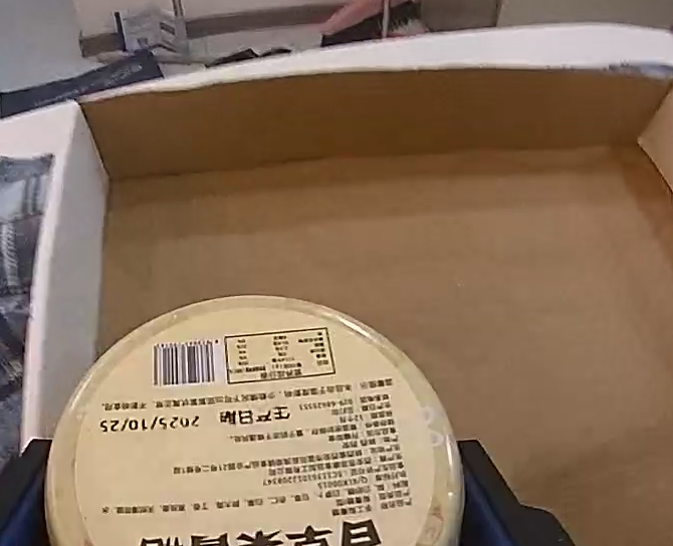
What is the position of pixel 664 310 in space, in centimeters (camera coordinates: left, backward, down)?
(-12.0, -20.3, 1.3)

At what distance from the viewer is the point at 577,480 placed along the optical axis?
0.165 metres

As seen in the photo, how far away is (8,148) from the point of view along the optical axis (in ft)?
0.798

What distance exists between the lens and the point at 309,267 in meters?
0.200

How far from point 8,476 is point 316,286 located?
12.2 centimetres

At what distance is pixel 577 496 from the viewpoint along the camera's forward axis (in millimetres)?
162

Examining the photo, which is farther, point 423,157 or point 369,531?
point 423,157

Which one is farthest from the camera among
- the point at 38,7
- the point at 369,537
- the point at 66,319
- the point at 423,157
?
the point at 38,7

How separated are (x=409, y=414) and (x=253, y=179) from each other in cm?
14.0

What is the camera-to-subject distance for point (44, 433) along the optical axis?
0.122 metres

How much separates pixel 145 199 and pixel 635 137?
20.6 centimetres

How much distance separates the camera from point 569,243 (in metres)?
0.216

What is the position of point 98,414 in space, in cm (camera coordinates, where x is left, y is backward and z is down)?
(3.8, -9.2, 2.3)

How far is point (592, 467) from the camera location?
16.7cm

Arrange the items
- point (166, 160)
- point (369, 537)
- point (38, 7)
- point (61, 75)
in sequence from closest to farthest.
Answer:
point (369, 537) → point (166, 160) → point (61, 75) → point (38, 7)

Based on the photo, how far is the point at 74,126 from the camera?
0.577ft

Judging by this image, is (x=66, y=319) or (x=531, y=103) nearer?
(x=66, y=319)

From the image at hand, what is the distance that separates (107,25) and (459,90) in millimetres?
1552

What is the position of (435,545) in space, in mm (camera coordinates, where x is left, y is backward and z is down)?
(-15, -84, 40)

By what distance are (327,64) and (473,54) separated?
7.8 centimetres

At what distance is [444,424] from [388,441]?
0.035ft

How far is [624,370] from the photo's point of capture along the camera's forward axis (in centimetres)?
18.7

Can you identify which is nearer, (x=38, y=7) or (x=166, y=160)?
(x=166, y=160)
